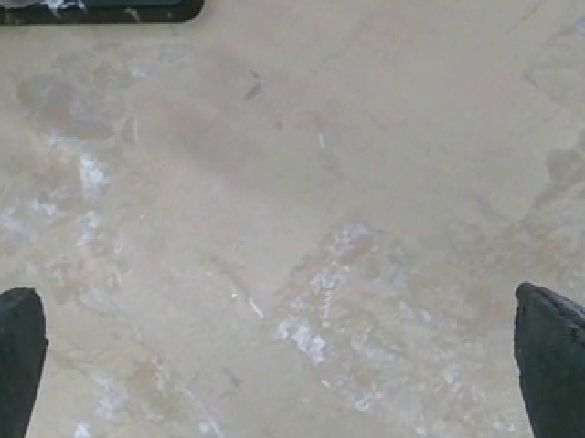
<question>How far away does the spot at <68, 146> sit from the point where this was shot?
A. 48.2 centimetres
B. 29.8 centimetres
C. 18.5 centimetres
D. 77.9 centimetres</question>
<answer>A.</answer>
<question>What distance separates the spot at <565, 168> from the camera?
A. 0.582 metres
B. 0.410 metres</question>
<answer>B.</answer>
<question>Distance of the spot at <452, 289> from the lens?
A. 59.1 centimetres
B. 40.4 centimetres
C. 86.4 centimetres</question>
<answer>B.</answer>
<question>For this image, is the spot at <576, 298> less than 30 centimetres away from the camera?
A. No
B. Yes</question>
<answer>A.</answer>
